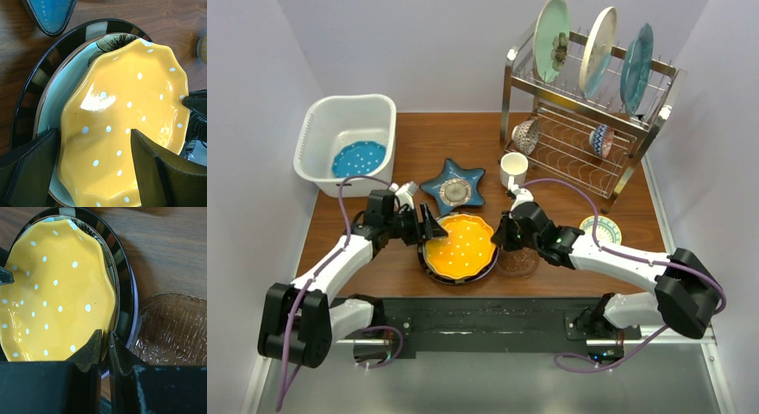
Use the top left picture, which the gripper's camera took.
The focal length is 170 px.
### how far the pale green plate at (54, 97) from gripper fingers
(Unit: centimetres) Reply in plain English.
About 4.4 cm straight-line.

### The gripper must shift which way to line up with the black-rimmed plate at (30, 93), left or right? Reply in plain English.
The black-rimmed plate at (30, 93)? left.

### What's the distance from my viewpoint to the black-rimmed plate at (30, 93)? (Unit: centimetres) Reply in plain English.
About 12.9 cm from the camera.

